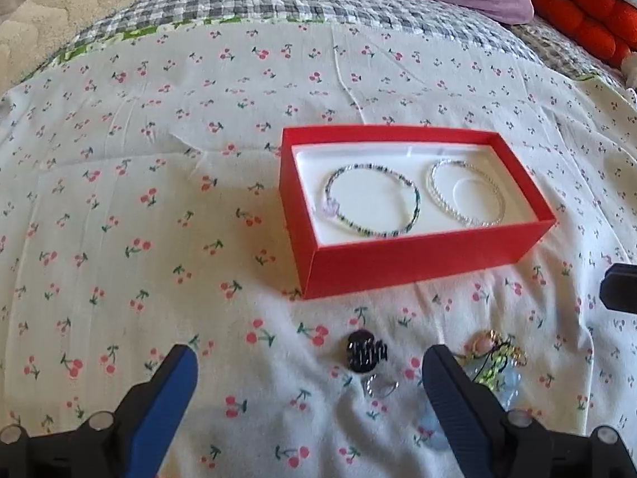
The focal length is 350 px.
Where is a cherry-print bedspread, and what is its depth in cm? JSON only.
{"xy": [41, 221], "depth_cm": 21.5}
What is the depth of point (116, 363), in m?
0.17
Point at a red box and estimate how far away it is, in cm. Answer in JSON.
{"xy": [411, 253], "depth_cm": 18.4}
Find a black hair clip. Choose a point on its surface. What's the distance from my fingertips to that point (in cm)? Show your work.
Where the fingertips would meet: pixel (307, 351), depth ≈ 13.1 cm
Black hair clip: pixel (365, 349), depth ≈ 19.0 cm
Forward = object depth - fingertip depth = 19.0 - 13.1 = 5.9 cm
Right of the fingertips ≈ 3.3 cm
Down from the fingertips ≈ 1.6 cm
Distance = sqrt(forward^2 + right^2 + down^2) = sqrt(5.9^2 + 3.3^2 + 1.6^2) = 6.9 cm
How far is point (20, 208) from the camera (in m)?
0.22
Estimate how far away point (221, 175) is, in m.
0.24
